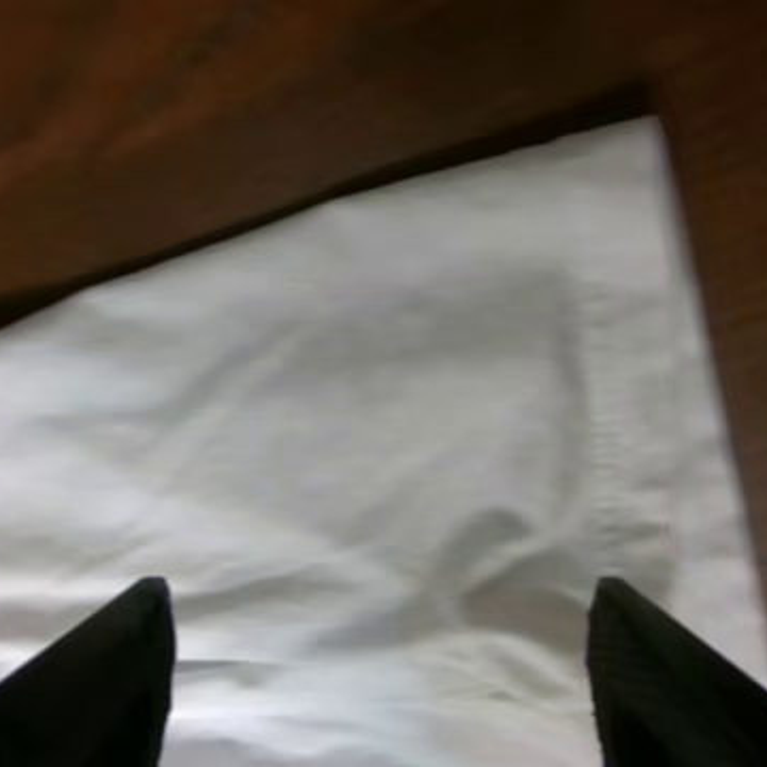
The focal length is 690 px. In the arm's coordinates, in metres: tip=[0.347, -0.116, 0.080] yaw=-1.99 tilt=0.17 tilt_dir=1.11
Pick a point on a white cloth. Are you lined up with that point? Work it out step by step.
White cloth: pixel (365, 422)
Going straight down, the gripper lands at: (441, 372)
Error right in the image ≈ -0.020 m
Error up in the image ≈ -0.017 m
Image right, in the arm's axes = (cos(yaw), sin(yaw)) = (cos(-1.99), sin(-1.99)) = (-0.407, -0.913)
Image up, in the arm's axes = (-sin(yaw), cos(yaw)) = (0.913, -0.407)
Move = error right · image right + error up · image up = -0.020 · (-0.407, -0.913) + (-0.017) · (0.913, -0.407) = (-0.007, 0.025) m
New position = tip + move = (0.347, -0.116) + (-0.007, 0.025) = (0.340, -0.091) m
Distance to move = √((-0.007)² + 0.025²) = 0.026 m
Lined up (within 0.02 m)? 0.026 ≥ 0.02, so no
